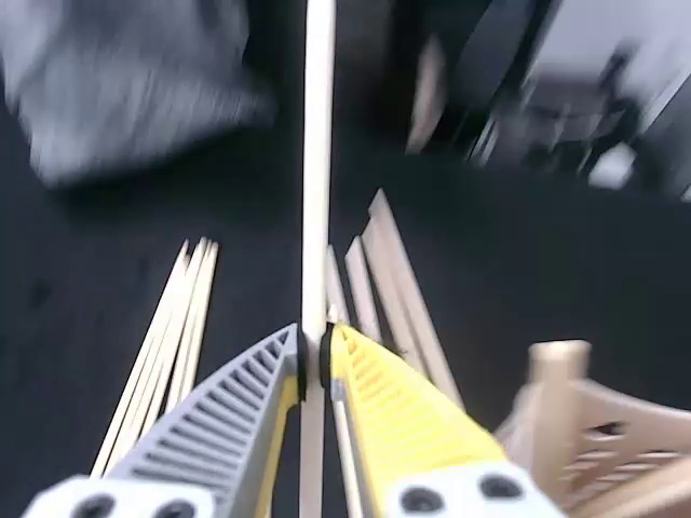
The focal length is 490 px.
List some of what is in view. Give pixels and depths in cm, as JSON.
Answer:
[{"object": "single chopstick", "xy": [319, 151], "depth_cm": 12.3}]

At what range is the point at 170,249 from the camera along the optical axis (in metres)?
0.377

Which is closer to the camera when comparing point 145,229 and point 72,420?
point 72,420

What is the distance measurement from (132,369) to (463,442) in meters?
0.282

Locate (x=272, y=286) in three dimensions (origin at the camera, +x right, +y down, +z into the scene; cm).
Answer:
(-4.6, 2.5, 36.5)

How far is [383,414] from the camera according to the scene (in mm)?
97

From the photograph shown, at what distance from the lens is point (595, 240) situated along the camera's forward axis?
0.443 m

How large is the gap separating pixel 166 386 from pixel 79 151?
220 mm

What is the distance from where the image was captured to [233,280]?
0.366 m

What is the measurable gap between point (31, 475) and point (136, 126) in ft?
0.924

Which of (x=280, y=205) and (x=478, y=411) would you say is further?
(x=280, y=205)

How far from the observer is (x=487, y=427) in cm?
32.3

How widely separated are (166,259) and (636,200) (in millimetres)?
433

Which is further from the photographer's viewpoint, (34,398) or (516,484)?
(34,398)

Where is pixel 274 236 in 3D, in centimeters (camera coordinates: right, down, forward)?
(-4.7, -1.3, 39.1)

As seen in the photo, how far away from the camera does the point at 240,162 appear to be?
0.438 m

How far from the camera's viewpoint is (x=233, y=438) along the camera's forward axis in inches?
3.50

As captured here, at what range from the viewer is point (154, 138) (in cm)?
43.3
